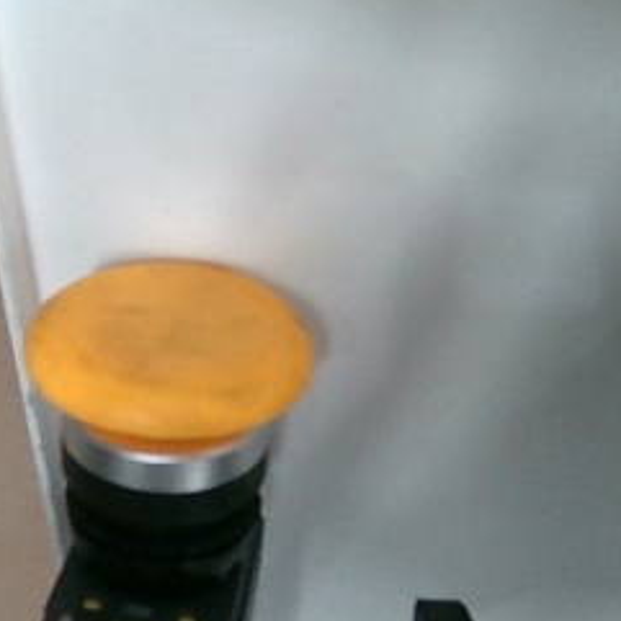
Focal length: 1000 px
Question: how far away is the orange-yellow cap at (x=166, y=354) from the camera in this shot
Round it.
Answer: About 5 in from the camera.

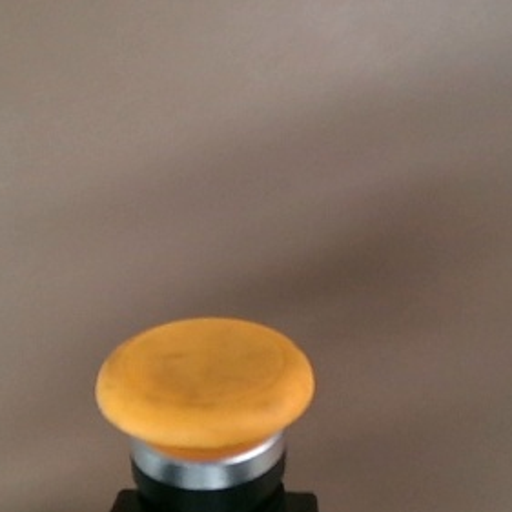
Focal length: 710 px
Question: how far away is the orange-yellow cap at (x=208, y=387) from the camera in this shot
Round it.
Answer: About 5 in from the camera.

